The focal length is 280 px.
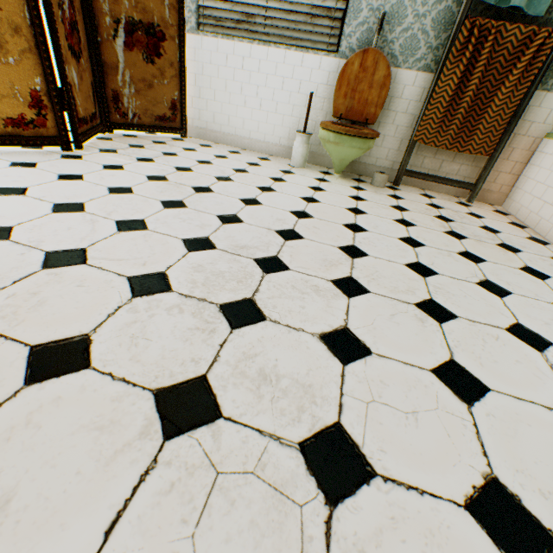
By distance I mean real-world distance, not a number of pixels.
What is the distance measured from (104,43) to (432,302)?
4.07 metres

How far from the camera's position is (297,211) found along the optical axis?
7.08ft

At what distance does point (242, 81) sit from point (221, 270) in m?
3.30

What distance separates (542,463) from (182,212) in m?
1.93

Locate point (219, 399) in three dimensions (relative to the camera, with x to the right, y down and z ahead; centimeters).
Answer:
(-16, 35, 78)

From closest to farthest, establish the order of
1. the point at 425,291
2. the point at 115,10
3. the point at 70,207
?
the point at 425,291, the point at 70,207, the point at 115,10

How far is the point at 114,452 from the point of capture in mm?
634

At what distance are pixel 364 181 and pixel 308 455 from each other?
11.0ft

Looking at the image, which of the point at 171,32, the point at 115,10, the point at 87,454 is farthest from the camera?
the point at 171,32

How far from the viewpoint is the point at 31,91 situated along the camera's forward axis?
218 centimetres

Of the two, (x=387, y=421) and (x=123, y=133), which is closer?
(x=387, y=421)

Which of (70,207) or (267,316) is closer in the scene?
(267,316)

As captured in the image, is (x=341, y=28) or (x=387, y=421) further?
(x=341, y=28)

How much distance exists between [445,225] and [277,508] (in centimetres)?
258

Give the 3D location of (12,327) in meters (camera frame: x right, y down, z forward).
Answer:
(-0.83, 0.16, 0.87)

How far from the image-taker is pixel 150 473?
24.1 inches

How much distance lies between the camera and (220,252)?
145cm

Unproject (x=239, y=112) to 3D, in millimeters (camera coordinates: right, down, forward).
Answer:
(-492, -2194, 3705)

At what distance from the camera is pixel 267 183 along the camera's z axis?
2.67 meters

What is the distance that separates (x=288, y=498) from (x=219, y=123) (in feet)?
13.9

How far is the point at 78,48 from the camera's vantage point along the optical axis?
2.61 meters

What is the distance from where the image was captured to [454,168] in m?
3.39

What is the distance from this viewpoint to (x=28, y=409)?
0.68m
